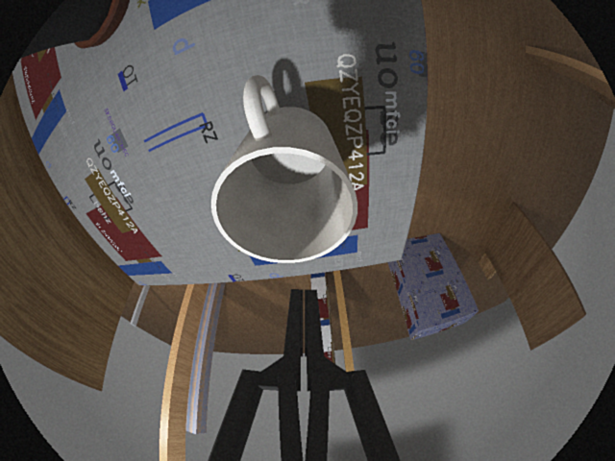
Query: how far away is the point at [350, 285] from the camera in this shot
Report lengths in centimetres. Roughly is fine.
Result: ~191 cm
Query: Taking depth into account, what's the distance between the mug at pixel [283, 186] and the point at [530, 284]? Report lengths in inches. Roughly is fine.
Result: ~86 in
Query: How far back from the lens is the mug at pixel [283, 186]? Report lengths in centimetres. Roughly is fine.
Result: ~23 cm
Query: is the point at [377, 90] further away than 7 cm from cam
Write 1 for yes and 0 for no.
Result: 1
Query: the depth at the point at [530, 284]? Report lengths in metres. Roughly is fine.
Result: ~1.01 m
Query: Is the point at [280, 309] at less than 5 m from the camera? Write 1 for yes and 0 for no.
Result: 1
